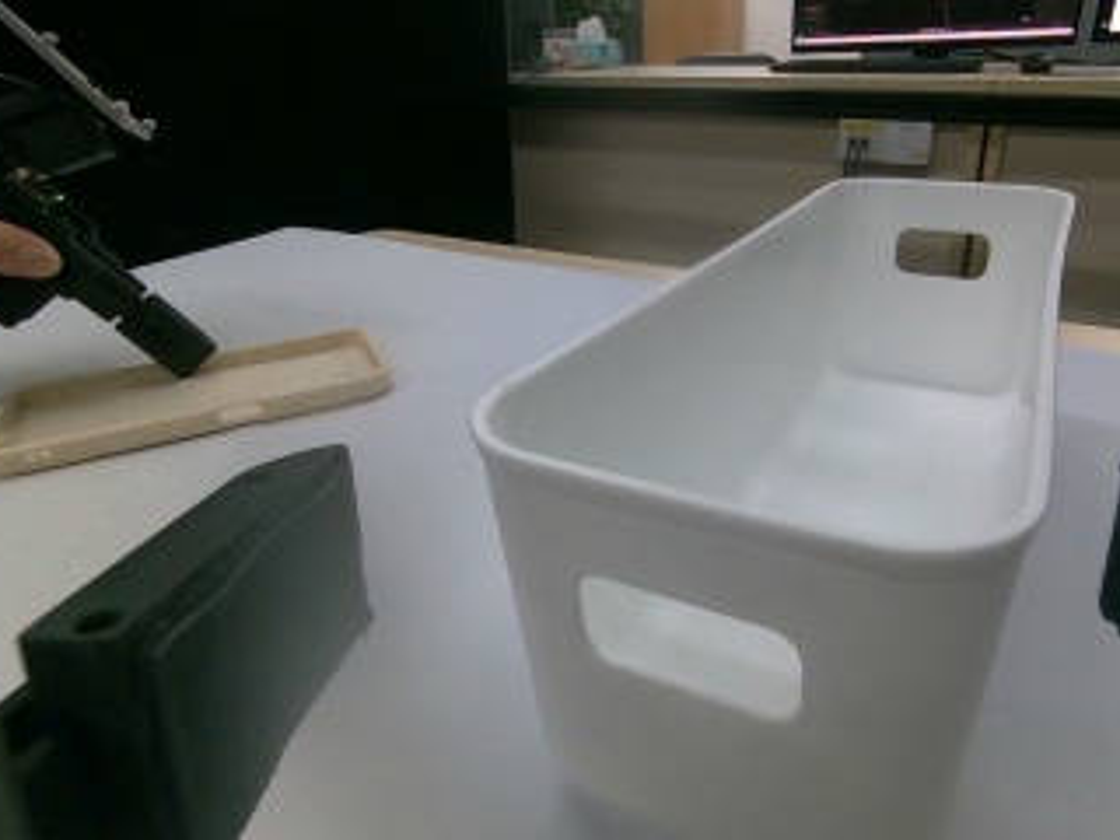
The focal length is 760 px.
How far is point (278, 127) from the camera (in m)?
1.535
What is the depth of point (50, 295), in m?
0.346
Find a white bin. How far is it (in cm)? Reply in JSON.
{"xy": [768, 460], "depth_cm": 30.2}
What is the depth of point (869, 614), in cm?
11.0
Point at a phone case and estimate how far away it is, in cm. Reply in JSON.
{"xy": [194, 407], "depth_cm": 36.6}
